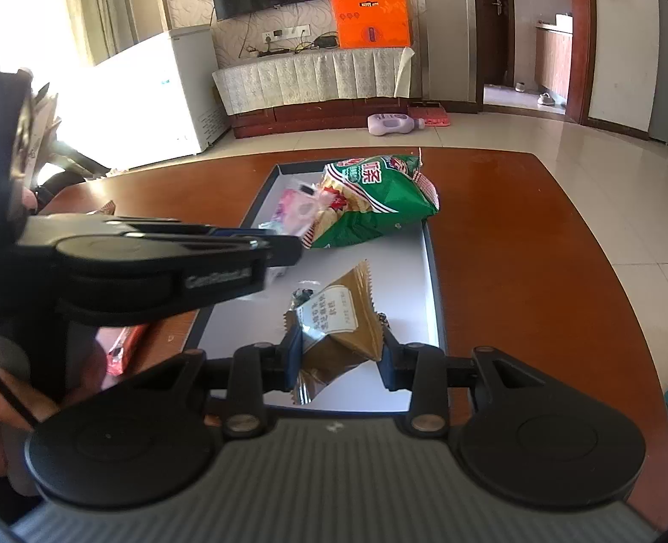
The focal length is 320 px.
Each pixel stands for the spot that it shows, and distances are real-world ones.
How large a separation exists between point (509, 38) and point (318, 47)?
2.085 metres

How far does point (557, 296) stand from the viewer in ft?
0.752

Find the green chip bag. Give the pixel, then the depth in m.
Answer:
(374, 197), 0.260 m

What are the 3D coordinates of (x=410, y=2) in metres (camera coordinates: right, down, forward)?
(0.479, -1.672, 1.395)

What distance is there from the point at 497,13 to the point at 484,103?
52.33 inches

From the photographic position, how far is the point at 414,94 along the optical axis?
1862 millimetres

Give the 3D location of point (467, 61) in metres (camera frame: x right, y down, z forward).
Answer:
(0.883, -1.377, 1.611)

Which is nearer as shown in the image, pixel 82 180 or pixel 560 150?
pixel 82 180

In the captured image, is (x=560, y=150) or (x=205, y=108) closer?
(x=560, y=150)

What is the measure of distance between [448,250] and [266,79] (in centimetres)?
181.8

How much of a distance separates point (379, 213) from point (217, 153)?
73.11 inches

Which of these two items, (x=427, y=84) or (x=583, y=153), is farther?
(x=427, y=84)

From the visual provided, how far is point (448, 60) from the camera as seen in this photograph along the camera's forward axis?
163.9 cm

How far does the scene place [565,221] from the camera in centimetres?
29.4

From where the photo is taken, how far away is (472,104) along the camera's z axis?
181.5cm

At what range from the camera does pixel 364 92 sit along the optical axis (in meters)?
1.606

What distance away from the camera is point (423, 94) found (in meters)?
1.854

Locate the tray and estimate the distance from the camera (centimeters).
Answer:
(417, 291), 25.5 centimeters

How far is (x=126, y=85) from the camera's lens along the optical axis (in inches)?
57.00

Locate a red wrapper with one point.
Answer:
(123, 350)
